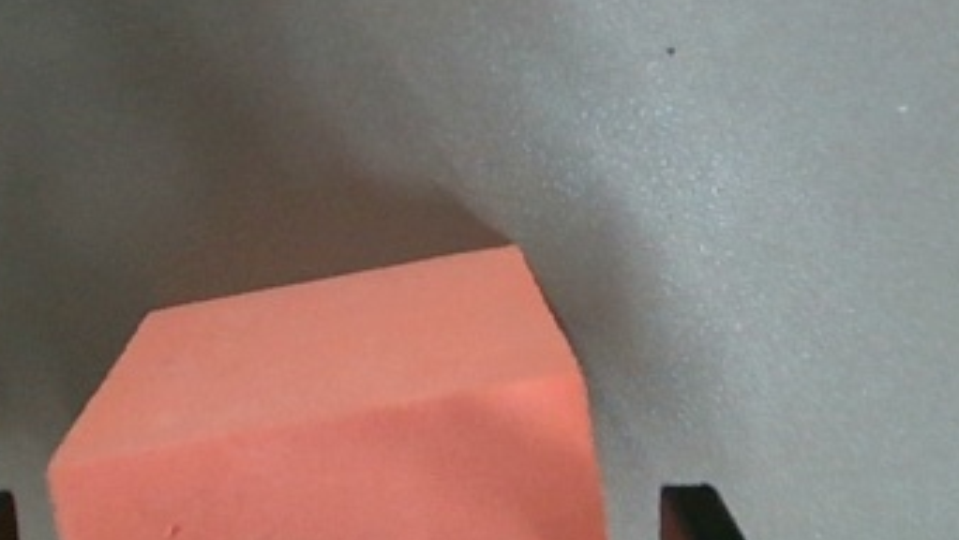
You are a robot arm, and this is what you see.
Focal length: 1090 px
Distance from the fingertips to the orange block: 0.051 metres.
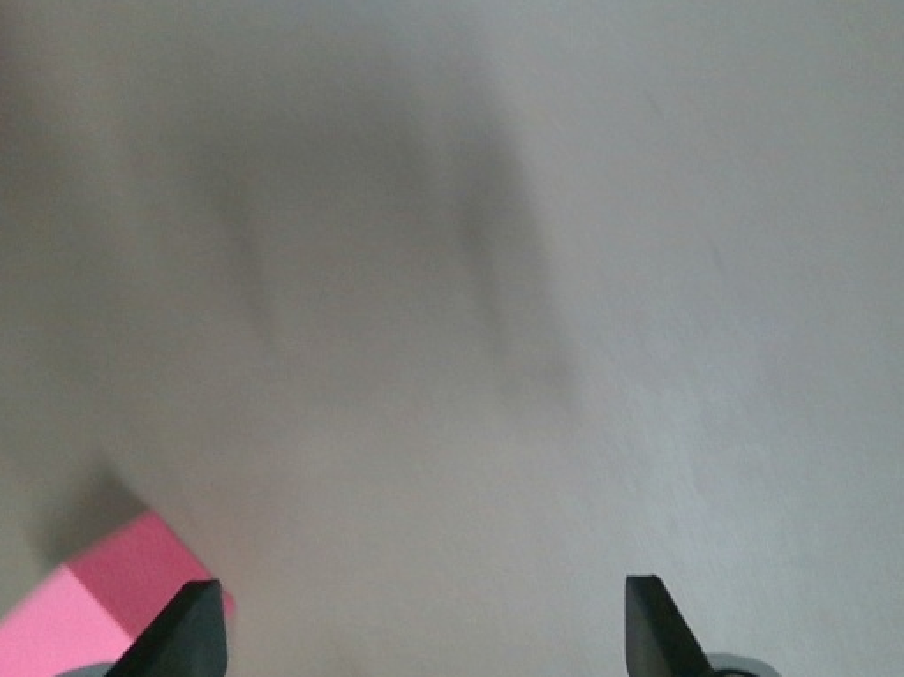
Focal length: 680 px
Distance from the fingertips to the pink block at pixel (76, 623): 0.176 metres.
